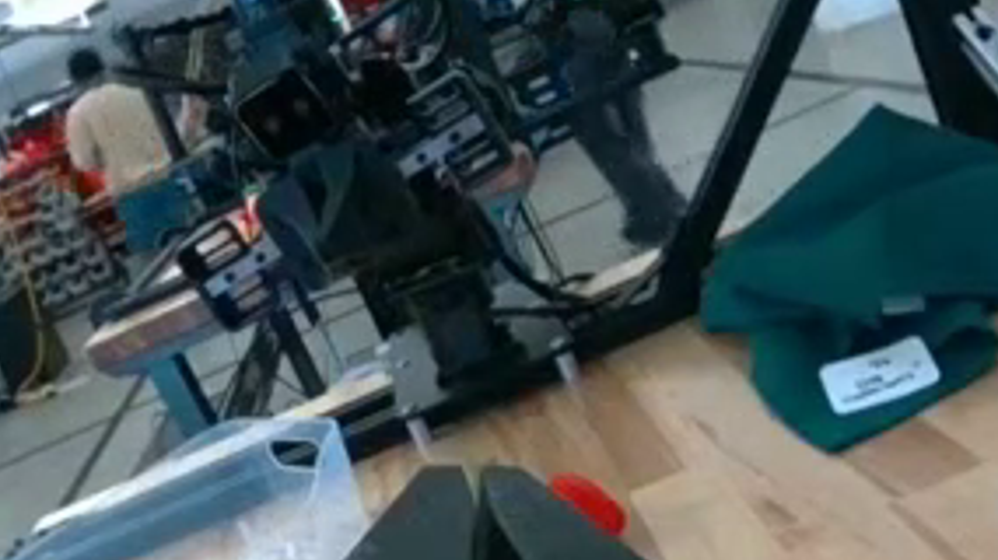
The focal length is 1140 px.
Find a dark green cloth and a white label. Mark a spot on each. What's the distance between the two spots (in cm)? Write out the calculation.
Dark green cloth: pixel (919, 236), depth ≈ 59.2 cm
White label: pixel (863, 383), depth ≈ 55.8 cm
Gap in the image plane ≈ 8.7 cm
Depth gap = 59.2 - 55.8 = 3.4 cm
Distance = sqrt(gap in the image plane^2 + depth gap^2) = sqrt(8.7^2 + 3.4^2) = 9.3 cm
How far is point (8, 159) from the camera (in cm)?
518.6
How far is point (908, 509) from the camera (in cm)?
45.6
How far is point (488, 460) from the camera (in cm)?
69.6
